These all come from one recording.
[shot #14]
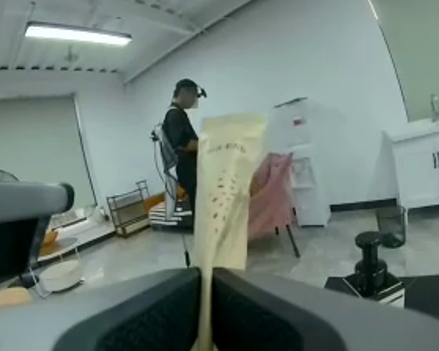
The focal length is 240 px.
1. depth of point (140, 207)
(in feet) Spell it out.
fourteen feet
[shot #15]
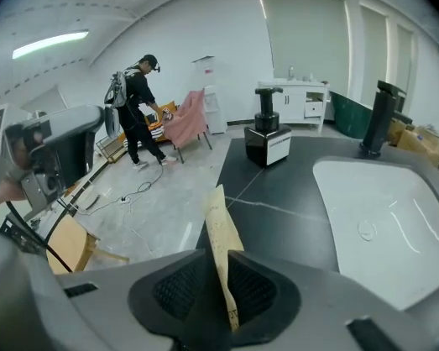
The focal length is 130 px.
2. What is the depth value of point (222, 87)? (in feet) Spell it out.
seven feet
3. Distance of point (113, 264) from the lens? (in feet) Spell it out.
three feet
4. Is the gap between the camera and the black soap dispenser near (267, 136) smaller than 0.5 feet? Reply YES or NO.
NO
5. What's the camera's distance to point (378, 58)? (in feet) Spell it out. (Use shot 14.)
seven feet
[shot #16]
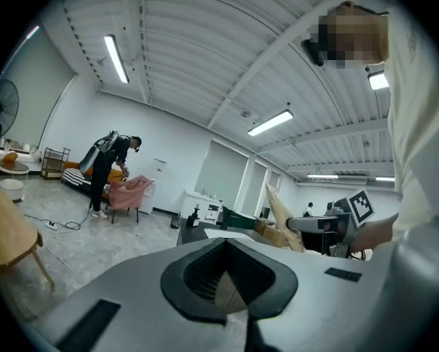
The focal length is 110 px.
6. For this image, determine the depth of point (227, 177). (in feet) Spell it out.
twelve feet
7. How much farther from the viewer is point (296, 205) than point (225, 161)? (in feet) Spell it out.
two feet
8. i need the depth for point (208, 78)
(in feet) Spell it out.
six feet
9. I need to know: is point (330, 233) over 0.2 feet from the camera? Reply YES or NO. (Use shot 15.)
YES
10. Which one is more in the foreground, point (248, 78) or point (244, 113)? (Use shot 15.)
point (248, 78)
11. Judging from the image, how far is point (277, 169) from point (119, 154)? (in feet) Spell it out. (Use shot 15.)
thirteen feet
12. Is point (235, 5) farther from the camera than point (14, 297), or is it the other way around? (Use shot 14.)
point (235, 5)
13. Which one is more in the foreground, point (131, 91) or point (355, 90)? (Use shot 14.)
point (355, 90)
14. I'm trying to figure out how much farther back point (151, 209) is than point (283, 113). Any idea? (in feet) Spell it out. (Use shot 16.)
three feet
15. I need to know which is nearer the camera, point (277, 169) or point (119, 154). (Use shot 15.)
point (277, 169)
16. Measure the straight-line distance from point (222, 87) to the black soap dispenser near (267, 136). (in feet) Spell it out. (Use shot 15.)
eight feet
